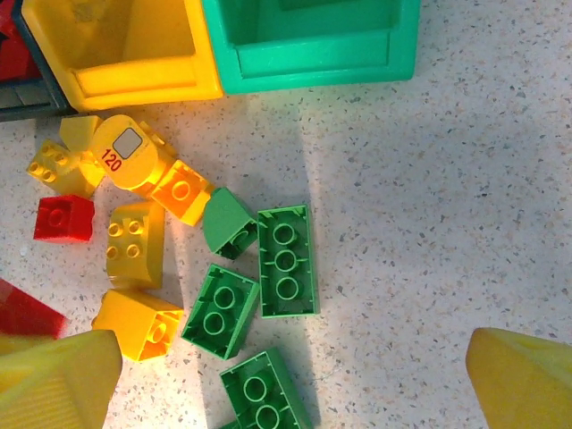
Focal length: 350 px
* **distance from camera to pixel <253, 291>:** 203 millimeters
* **distance from camera to pixel <111, 256>:** 232 millimeters
* **distance from camera to the loose green bricks at <288, 260>:** 215 millimeters
* **distance from camera to pixel <231, 21>:** 219 millimeters
* **distance from camera to pixel <96, 172>:** 273 millimeters
